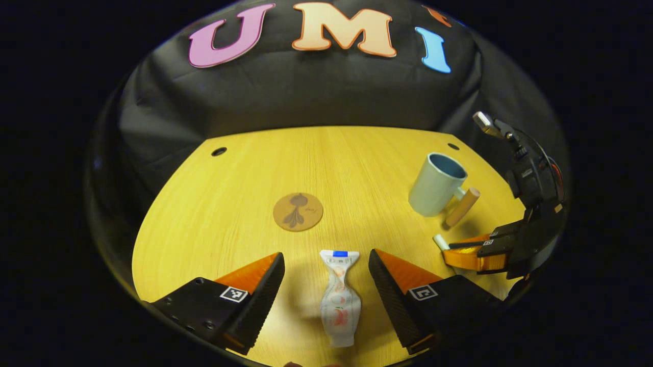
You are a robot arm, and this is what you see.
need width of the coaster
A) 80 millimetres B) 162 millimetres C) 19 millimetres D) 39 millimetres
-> A
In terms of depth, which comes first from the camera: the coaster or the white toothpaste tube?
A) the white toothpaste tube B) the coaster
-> A
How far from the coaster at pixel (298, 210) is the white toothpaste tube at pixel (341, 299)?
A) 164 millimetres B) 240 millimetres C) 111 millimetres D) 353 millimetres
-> A
